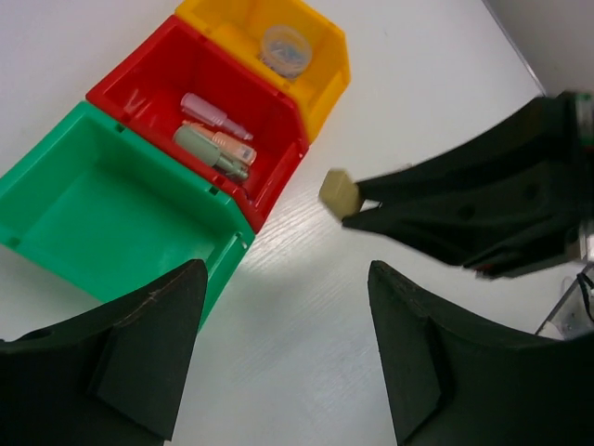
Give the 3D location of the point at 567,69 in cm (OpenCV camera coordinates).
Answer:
(51.2, -30.3, 68.5)

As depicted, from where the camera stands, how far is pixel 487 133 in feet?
0.564

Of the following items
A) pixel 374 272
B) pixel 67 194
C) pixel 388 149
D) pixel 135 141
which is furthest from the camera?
pixel 388 149

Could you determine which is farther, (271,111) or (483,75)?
(483,75)

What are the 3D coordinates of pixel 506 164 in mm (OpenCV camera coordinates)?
(96, -29, 166)

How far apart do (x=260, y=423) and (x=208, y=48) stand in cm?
35.3

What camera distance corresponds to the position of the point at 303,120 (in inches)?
14.34

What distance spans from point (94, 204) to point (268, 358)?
22.1 cm

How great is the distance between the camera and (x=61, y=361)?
0.198ft

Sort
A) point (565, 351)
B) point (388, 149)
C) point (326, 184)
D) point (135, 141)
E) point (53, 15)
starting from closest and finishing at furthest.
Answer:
point (565, 351)
point (326, 184)
point (135, 141)
point (53, 15)
point (388, 149)

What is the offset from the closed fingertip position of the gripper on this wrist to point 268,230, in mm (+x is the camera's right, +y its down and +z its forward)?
(-27, -13, 243)

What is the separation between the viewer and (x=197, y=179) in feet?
0.969

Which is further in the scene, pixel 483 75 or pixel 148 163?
pixel 483 75

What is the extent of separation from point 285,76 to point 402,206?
261 millimetres

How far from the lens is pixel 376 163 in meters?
0.468

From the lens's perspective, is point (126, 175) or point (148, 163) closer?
point (148, 163)

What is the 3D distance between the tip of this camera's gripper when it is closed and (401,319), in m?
0.060

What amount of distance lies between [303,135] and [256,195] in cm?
8.3

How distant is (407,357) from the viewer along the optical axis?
9.5 centimetres

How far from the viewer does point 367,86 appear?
49.5cm

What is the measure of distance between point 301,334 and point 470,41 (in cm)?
56.2

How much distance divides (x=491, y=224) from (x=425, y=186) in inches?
1.79

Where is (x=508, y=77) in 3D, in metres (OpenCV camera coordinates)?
(0.361, -0.259, 0.620)

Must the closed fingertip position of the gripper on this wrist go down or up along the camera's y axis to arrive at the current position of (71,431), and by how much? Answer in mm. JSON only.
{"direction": "down", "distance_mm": 22}

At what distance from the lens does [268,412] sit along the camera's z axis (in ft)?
1.134

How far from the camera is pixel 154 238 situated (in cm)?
34.5

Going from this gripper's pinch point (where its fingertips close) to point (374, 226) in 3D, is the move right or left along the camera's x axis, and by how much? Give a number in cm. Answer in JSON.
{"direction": "right", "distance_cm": 5.0}
